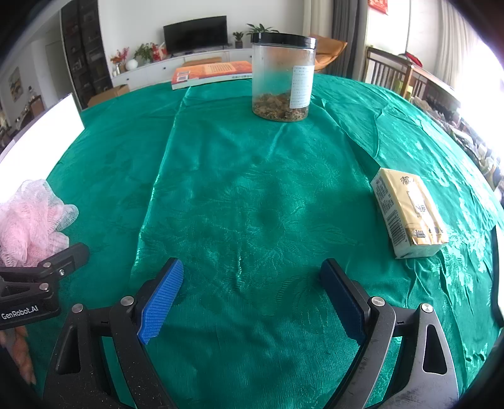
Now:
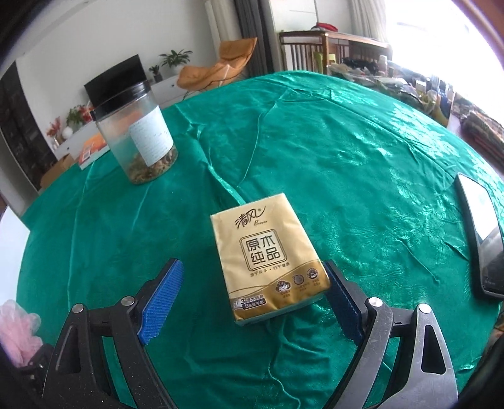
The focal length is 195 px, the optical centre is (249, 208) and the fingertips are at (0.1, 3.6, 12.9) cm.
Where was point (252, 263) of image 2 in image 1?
[416, 209]
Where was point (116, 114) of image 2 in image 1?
[283, 48]
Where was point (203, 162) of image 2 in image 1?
[341, 129]
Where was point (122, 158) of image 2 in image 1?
[258, 90]
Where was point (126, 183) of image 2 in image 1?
[249, 114]
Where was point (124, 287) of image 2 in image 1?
[267, 200]
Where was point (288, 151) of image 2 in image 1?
[401, 153]
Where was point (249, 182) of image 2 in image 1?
[380, 161]
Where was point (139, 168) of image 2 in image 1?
[270, 106]
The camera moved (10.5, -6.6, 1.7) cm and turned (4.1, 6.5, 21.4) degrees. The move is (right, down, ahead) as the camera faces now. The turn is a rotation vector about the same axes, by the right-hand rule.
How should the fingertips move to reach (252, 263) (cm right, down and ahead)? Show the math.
Match in image 1: (416, 209)
Lens distortion: too large to triangulate
Depth by eye ≈ 10.5 cm
Right of the camera = (x - centre x) * depth / focal length = (252 - 249) * 10.5 / 195 = 0.2 cm
Down from the camera = (y - centre y) * depth / focal length = (263 - 208) * 10.5 / 195 = 3.0 cm
From the fingertips = (right, down, depth) - fingertips = (0.2, 3.0, 10.5) - (0.1, 3.6, 12.9) = (0.1, -0.6, -2.4) cm
Between the fingers? maybe
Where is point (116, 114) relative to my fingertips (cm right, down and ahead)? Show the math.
Match in image 1: (283, 48)
Lens distortion: too large to triangulate
Depth by eye ≈ 15.8 cm
Right of the camera ≈ -14.6 cm
Down from the camera ≈ -10.4 cm
From the fingertips = (right, down, depth) - fingertips = (-14.6, -10.4, 15.8) - (0.1, 3.6, 12.9) = (-14.7, -14.0, 2.9) cm
Between the fingers? no
